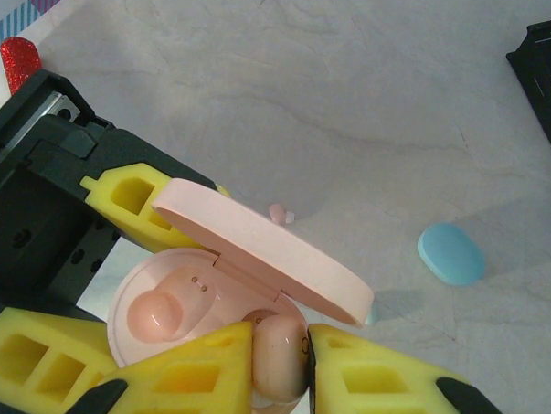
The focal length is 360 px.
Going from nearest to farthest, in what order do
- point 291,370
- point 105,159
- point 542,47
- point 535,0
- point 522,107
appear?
point 291,370, point 105,159, point 542,47, point 522,107, point 535,0

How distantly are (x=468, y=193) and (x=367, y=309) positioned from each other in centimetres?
32.6

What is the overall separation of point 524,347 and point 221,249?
0.34 meters

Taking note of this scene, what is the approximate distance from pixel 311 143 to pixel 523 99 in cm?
22.9

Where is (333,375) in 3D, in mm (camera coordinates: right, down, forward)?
(10, 30, 65)

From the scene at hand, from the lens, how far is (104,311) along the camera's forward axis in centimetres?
35.5

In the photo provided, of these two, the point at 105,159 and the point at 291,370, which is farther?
the point at 105,159

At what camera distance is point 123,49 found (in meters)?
0.45

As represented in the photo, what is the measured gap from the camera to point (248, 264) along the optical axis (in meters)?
0.09

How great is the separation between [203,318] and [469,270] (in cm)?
28.2

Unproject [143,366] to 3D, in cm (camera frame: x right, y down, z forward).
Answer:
(-2.5, 3.0, 6.8)

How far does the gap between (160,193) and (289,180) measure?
0.970 ft

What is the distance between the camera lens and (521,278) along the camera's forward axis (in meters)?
0.33

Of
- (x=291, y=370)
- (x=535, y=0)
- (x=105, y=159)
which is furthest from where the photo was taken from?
(x=535, y=0)

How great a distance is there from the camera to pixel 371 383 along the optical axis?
2.80 inches

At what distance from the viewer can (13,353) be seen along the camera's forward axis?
0.302ft

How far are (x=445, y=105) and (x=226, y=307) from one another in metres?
0.37

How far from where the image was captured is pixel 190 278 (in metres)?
0.10

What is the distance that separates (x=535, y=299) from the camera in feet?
1.05

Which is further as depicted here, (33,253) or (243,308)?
(33,253)

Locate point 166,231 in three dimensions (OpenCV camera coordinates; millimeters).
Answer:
(-33, 7, 108)

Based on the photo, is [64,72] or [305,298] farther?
[64,72]

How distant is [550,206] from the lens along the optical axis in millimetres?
342
